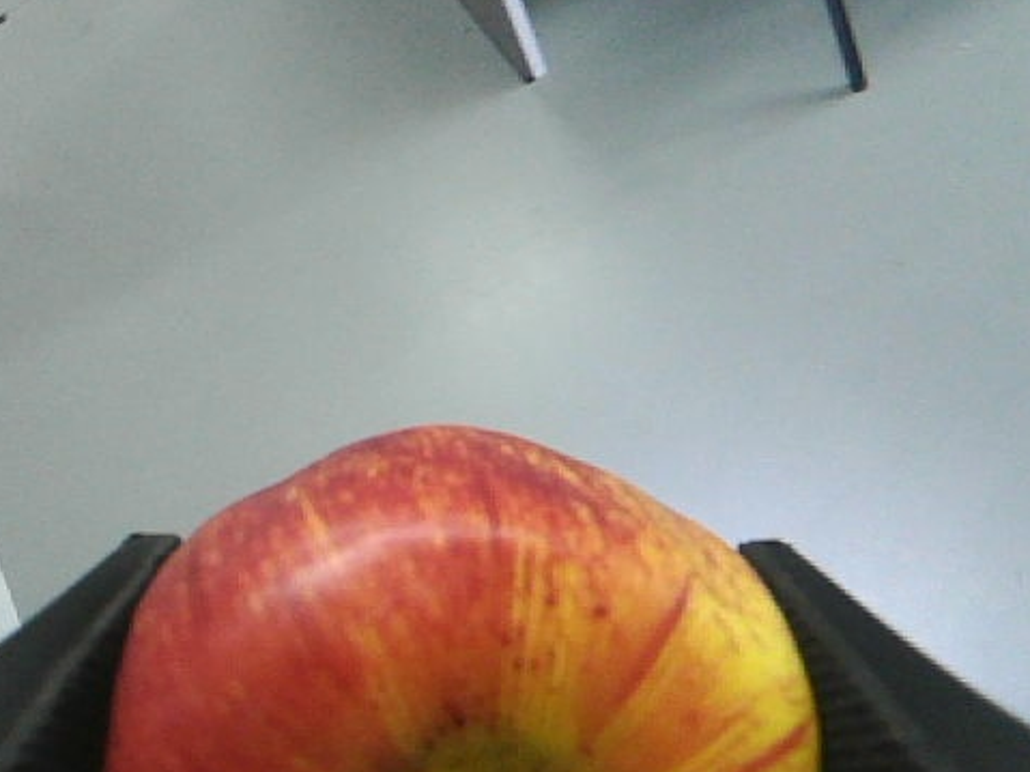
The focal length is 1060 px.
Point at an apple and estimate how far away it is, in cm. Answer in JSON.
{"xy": [450, 667], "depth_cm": 9.0}
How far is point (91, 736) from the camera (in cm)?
9.4
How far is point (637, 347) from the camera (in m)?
1.290
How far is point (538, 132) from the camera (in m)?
1.498
